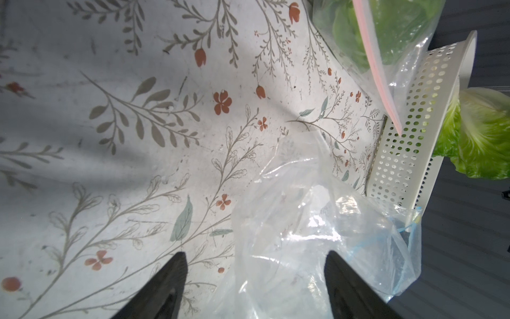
approach-axis distance from fingertips to the pink-sealed bag at [386, 33]: 10.0 centimetres
approach-axis distance from fingertips to the white perforated basket at [408, 132]: 24.9 centimetres
the pink-sealed bag at [386, 33] left/right from fingers: 10.0 centimetres right
